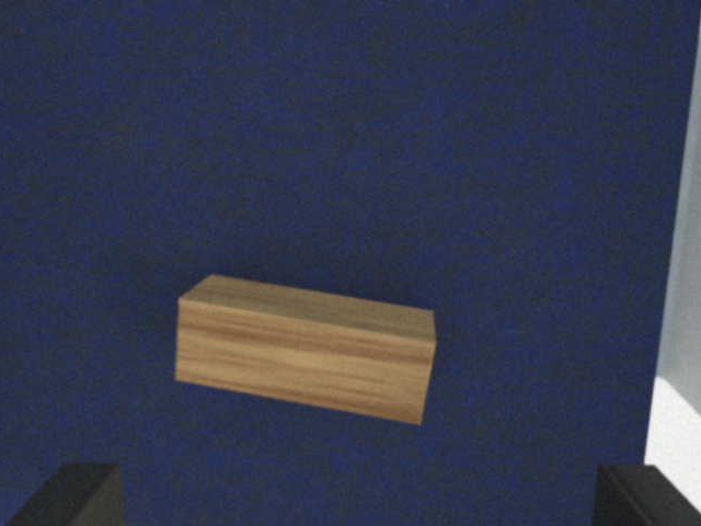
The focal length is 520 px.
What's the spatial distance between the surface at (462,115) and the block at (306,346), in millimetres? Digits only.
117
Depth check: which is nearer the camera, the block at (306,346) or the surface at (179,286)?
block at (306,346)
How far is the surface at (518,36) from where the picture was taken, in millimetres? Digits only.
210
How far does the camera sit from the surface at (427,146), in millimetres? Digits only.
225
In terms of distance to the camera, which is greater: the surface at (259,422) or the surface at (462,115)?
surface at (259,422)
